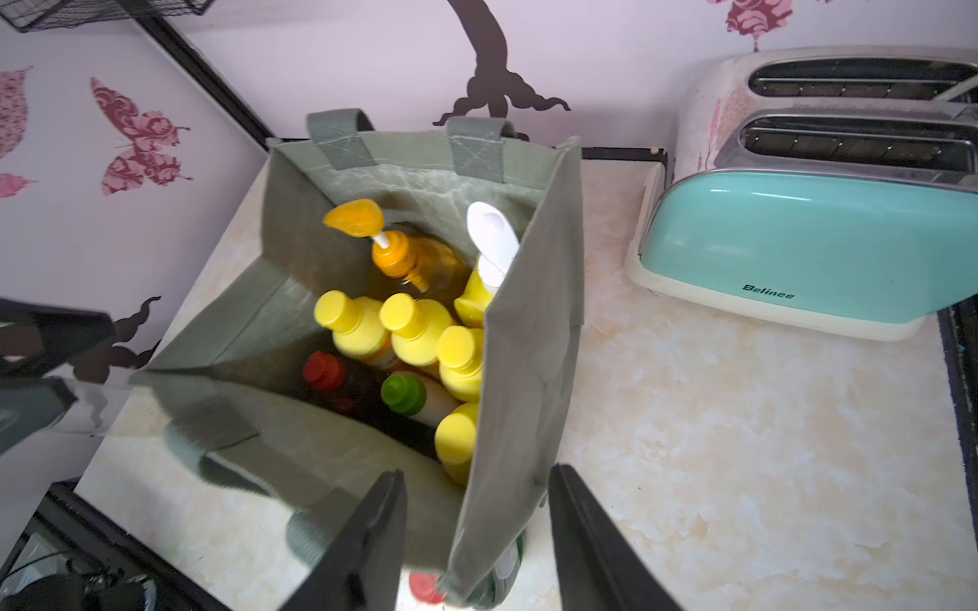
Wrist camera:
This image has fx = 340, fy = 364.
In camera-relative terms, what left/right, up/down and forward/back movement carries the red cap at (324,370) to the position of the strap handle at (477,134)?
=> 13.5 centimeters to the right, then 16.1 centimeters up, then 7.7 centimeters back.
Robot gripper fingers open to 2.1 centimeters: is the red cap at (324,370) too wide to fit between them? (Y/N)
=> Y.
